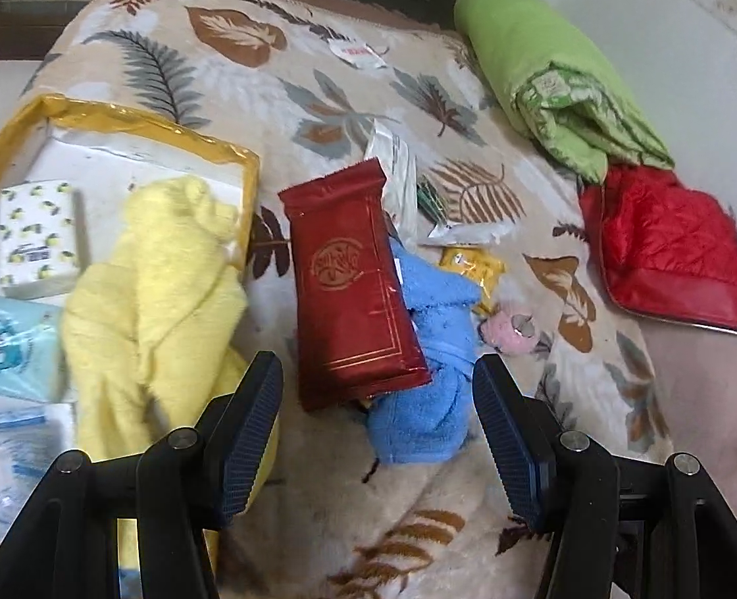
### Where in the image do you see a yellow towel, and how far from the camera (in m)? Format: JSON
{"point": [158, 295], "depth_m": 0.184}

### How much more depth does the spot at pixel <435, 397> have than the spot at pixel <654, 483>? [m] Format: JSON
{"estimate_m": 0.192}

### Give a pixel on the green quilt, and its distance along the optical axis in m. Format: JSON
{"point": [553, 78], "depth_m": 0.436}

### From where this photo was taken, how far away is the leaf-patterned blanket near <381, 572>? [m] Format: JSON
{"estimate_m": 0.194}

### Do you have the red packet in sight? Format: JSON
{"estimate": true}

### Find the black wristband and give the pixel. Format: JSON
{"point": null}

